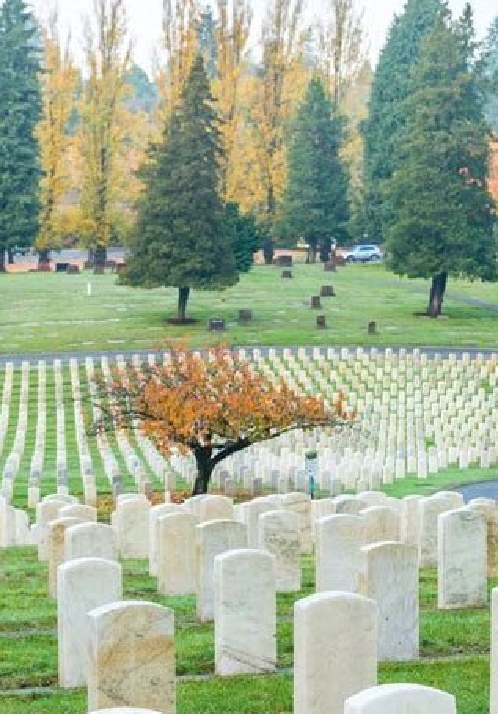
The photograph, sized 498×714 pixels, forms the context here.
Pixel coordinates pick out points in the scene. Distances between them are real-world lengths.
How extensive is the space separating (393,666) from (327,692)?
2.40 m

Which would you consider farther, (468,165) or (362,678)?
(468,165)

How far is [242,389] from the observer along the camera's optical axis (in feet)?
88.4

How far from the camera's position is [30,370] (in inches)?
1913

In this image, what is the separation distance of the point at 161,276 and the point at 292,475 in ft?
95.3

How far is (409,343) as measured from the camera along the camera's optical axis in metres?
56.6

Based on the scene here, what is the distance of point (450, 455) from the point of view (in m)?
34.8

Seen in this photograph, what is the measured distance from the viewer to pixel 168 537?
15666 millimetres

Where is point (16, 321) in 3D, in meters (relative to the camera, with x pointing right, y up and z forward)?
(-8.30, 1.26, 61.27)

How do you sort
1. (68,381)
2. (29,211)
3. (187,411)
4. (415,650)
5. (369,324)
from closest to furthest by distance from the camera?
(415,650), (187,411), (68,381), (369,324), (29,211)

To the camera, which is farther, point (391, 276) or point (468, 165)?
point (391, 276)

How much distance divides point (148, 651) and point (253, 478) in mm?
19661

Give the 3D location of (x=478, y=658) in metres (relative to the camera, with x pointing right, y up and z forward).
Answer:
(1.69, -2.22, 12.63)

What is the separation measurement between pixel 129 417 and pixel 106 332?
30.9 metres

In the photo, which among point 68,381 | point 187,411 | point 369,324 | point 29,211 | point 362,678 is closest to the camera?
point 362,678

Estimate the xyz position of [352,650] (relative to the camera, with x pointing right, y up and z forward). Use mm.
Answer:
(609, -1720, 10041)

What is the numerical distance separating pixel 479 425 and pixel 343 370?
1030 cm

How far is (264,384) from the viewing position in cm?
3064

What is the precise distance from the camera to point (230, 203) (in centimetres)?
7291

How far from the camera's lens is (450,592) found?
15.3 m

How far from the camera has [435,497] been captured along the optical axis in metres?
18.2

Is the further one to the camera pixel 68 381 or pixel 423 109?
pixel 423 109

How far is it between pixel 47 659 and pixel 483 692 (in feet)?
10.9
